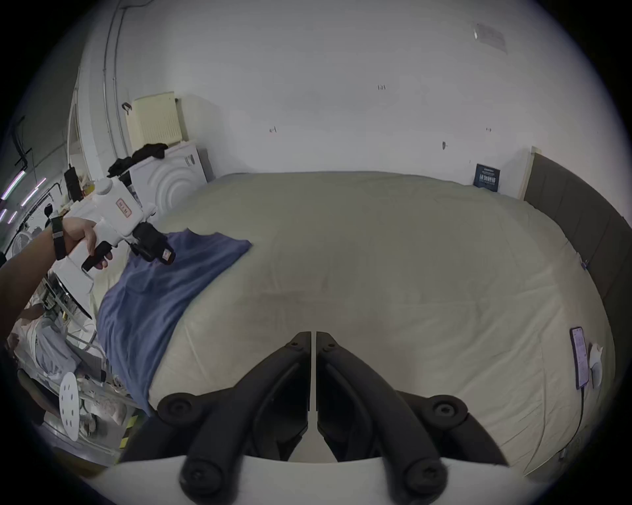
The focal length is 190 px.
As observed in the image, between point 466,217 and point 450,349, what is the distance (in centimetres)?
47.0

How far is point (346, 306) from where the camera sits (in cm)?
29.6

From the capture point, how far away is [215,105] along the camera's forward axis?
0.908 m

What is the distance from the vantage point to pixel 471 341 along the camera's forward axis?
20.8 centimetres

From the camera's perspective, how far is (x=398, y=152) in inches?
33.17

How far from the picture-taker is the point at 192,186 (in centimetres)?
108.6

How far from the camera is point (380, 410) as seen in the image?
0.044 m

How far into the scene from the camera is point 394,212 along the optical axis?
52.7cm

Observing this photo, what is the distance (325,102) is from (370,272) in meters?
0.945

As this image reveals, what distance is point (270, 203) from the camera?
0.656m

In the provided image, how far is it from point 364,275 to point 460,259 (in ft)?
0.780

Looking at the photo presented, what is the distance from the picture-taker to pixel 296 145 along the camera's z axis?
990 millimetres

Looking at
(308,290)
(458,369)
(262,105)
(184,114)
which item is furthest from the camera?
(184,114)

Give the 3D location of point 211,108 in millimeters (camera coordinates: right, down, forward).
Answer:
(-746, -1032, 925)

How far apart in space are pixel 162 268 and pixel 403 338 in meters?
0.587

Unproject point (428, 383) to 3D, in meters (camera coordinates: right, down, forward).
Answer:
(0.151, 0.176, 0.182)

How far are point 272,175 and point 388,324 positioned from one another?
1003 mm

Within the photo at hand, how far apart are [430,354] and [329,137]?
3.455ft

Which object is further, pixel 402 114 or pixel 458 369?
pixel 402 114

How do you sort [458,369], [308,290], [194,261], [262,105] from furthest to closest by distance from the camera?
[262,105], [194,261], [308,290], [458,369]

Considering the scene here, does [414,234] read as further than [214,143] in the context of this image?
No

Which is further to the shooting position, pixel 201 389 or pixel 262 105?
pixel 262 105

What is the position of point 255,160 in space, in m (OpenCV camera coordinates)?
(-0.407, -0.624, 1.120)
